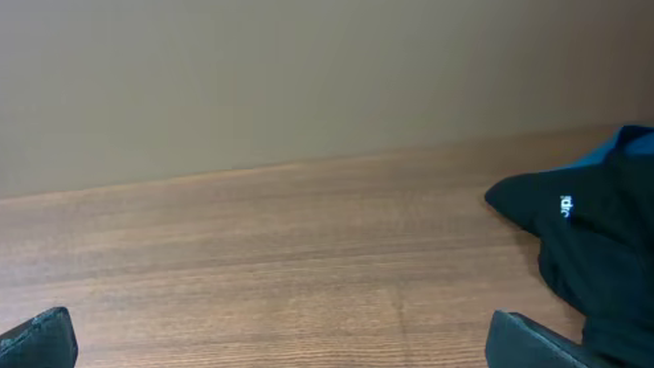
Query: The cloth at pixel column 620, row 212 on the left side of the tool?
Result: Nope
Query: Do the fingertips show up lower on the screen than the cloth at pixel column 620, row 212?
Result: Yep
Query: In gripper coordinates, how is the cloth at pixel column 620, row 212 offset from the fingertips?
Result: Right by 28.4 cm, down by 11.3 cm and forward by 25.2 cm
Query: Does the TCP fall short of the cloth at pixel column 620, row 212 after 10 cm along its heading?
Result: Yep
